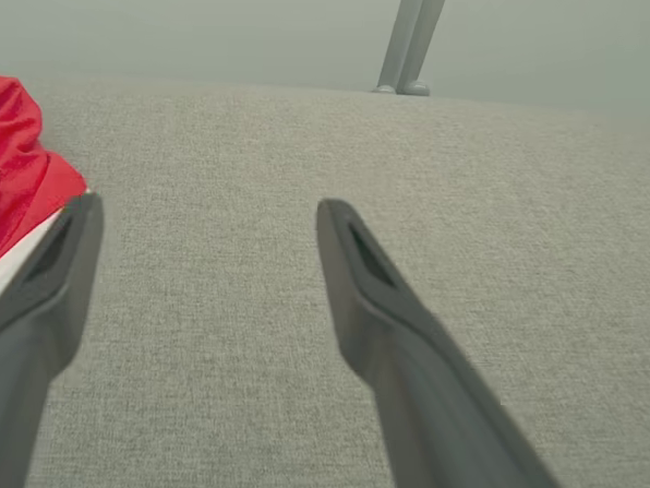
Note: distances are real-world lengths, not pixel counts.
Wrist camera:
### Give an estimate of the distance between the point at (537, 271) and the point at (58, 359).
0.28 meters

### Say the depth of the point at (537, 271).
0.32 meters

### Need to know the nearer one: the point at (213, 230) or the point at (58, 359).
the point at (58, 359)

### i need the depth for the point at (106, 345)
0.22 meters

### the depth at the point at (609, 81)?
0.88 meters

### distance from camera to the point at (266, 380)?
0.23 meters

